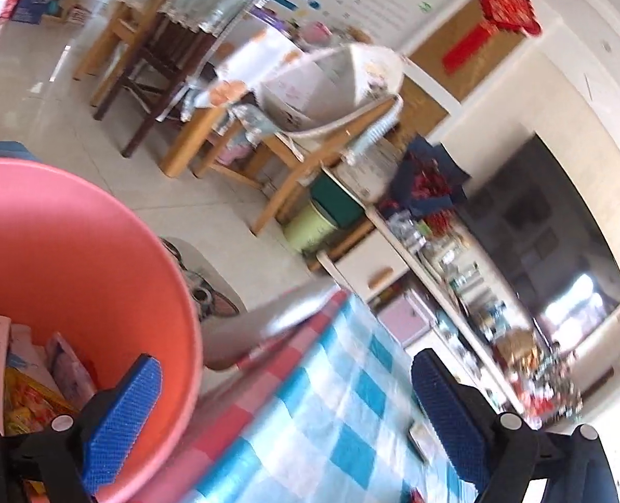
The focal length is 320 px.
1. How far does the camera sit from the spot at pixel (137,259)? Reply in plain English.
Approximately 20.2 cm.
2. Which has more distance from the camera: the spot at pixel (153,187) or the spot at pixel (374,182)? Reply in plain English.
The spot at pixel (374,182) is more distant.
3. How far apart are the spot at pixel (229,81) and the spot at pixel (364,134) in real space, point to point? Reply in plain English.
Close to 59.4 cm.
